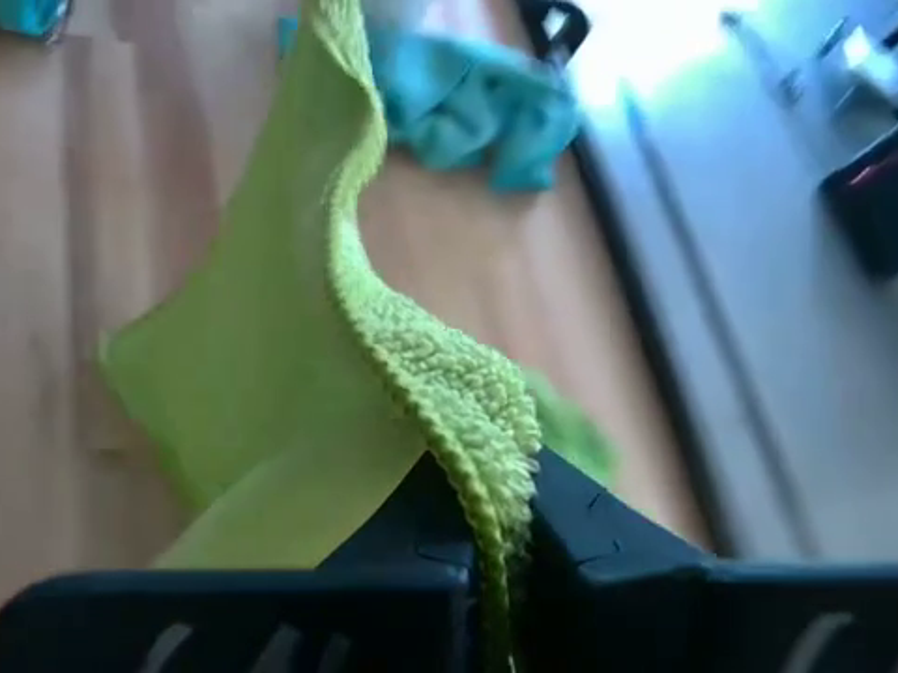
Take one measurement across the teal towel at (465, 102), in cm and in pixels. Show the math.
Actual size ≈ 10.8 cm
Endpoints: (443, 169), (485, 45)
Apparent size = sqrt((485 - 443)^2 + (169 - 45)^2) = 131 px
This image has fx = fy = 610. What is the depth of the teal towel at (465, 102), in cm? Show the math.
Depth = focal length * actual size / apparent size = 610 * 10.8 / 131 = 50.3 cm
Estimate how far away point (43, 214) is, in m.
0.35
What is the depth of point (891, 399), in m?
2.29
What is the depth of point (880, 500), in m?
2.02
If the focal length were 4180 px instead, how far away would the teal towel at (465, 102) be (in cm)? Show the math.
Depth = focal length * actual size / apparent size = 4180 * 10.8 / 131 = 344.6 cm
